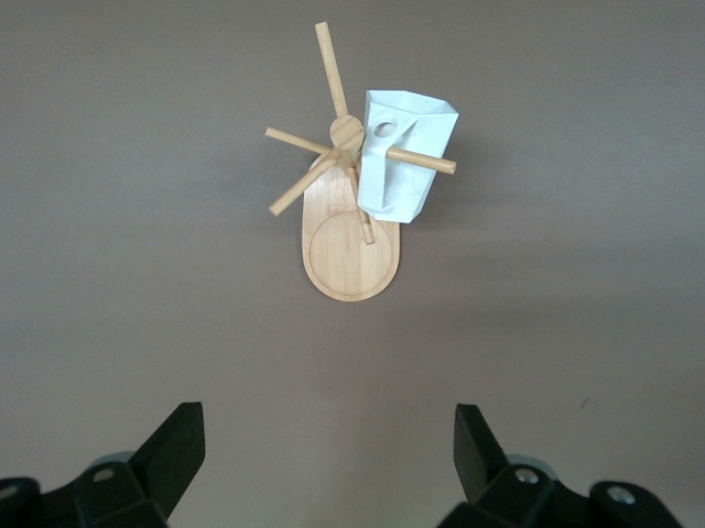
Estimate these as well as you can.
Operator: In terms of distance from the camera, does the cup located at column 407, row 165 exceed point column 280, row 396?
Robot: no
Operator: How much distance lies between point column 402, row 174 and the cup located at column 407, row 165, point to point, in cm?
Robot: 1 centimeter
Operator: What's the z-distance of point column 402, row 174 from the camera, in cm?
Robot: 36 centimeters
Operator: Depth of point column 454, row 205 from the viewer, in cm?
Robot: 61 centimeters
